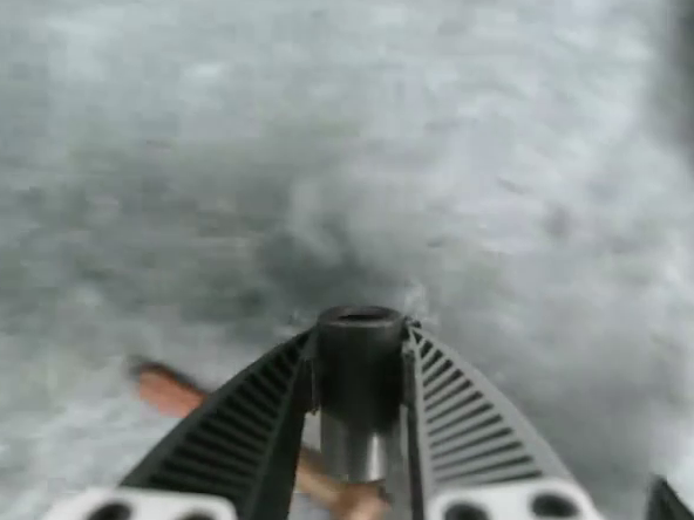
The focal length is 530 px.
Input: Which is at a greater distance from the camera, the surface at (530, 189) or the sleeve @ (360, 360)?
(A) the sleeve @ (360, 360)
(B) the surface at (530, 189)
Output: B
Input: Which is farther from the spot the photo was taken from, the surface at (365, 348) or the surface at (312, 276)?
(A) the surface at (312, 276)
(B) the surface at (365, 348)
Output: A
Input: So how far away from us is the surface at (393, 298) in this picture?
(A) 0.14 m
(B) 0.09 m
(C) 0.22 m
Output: A
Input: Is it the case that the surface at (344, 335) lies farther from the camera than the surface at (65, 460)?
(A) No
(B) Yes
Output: A
